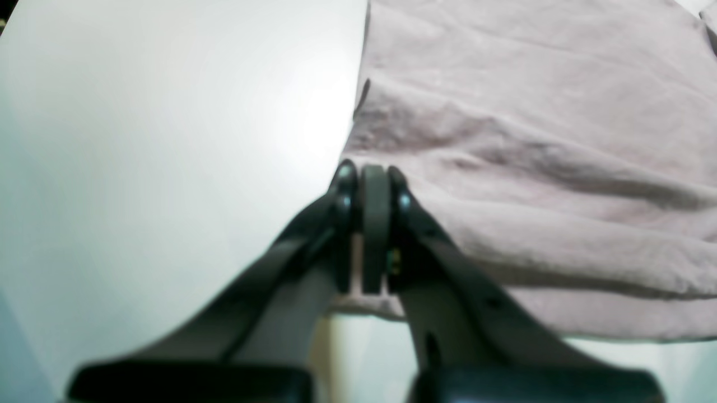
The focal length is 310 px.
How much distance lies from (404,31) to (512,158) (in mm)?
118

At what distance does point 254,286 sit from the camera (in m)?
0.065

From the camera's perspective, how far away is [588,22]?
0.846ft

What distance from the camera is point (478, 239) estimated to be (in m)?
0.184

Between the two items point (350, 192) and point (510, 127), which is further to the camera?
point (510, 127)

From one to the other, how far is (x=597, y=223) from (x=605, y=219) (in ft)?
0.046

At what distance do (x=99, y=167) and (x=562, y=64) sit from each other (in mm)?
325

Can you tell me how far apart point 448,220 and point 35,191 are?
0.223 m

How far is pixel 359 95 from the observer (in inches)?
7.81

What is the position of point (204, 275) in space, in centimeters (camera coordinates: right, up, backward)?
(-8.6, -3.8, -16.3)

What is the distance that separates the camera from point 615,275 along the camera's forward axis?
20.2 cm

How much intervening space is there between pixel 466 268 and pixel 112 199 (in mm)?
182

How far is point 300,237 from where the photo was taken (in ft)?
0.273

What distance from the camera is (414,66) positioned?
0.700ft

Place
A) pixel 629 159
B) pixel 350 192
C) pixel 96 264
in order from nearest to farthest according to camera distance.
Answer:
pixel 350 192
pixel 96 264
pixel 629 159

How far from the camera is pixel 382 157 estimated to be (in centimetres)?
19.0

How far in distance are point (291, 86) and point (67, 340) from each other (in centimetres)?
17.8

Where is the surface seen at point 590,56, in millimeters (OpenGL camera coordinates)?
(187, 123, -250)

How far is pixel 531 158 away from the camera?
0.651ft

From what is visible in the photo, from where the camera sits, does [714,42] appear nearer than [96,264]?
No

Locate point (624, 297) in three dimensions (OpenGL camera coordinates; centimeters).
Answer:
(17.8, -6.4, -20.6)

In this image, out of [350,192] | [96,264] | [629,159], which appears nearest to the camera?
[350,192]
